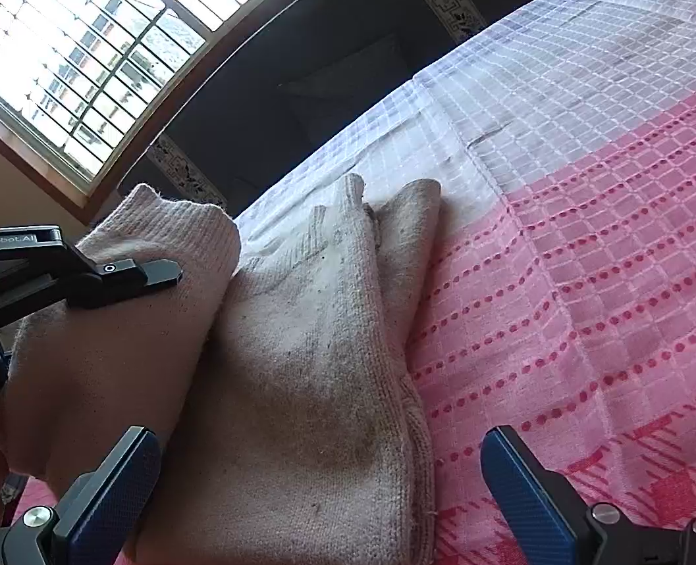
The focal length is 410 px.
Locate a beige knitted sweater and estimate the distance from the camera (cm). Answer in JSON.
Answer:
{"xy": [322, 394], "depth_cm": 15.6}

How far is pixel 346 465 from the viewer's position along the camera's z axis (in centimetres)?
13.4

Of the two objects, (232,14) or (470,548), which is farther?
(232,14)

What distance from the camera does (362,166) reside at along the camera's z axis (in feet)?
1.17

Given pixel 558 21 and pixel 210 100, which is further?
pixel 210 100

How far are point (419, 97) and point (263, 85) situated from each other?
2.963 ft

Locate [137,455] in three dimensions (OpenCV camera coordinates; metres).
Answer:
(-0.056, 0.046, 0.092)

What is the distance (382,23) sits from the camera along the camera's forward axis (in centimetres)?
98.8

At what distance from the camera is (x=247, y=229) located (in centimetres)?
47.7

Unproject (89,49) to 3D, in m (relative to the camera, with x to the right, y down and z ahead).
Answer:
(-1.130, -1.093, 1.341)

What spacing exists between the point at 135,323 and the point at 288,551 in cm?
13.0

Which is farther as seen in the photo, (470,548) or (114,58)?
(114,58)

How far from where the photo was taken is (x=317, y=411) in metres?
0.15

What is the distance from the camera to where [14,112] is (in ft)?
4.63

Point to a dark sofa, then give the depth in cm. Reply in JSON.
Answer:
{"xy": [322, 85], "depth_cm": 104.4}

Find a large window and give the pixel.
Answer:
(124, 19)

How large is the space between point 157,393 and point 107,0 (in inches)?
74.10

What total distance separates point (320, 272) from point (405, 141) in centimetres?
17.8

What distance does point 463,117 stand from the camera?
0.957 feet

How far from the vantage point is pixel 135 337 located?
180 millimetres
